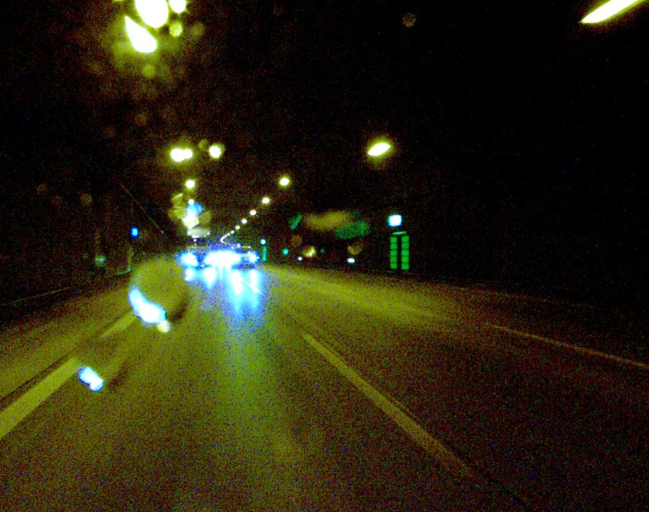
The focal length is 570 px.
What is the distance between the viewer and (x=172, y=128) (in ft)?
50.4

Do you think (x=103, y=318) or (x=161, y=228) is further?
(x=161, y=228)

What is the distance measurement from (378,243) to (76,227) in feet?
62.7

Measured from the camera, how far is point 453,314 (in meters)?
14.0

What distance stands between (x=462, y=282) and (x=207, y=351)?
1651 centimetres

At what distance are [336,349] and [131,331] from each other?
4.60 metres

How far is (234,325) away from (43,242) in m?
9.37

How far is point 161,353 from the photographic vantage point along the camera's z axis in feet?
29.5

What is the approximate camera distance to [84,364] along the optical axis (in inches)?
313

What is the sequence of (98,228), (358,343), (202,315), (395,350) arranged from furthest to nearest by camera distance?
1. (98,228)
2. (202,315)
3. (358,343)
4. (395,350)

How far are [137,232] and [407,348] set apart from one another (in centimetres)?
3517

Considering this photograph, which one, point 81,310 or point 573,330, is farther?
point 81,310

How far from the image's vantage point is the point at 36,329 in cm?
1169

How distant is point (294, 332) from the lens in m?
11.3

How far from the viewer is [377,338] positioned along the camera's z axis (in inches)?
419

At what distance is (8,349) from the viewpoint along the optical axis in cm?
924

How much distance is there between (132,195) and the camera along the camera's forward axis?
126 ft

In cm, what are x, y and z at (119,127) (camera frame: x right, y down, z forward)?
(-565, -357, 1486)

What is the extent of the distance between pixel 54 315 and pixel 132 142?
6.12m

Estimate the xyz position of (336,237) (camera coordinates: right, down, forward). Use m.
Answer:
(0.62, -1.46, 46.83)

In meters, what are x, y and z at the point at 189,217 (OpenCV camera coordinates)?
(-16.99, -4.84, 69.03)

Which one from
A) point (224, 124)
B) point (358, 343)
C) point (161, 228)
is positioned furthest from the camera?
point (161, 228)

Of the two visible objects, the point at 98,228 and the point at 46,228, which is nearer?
the point at 46,228
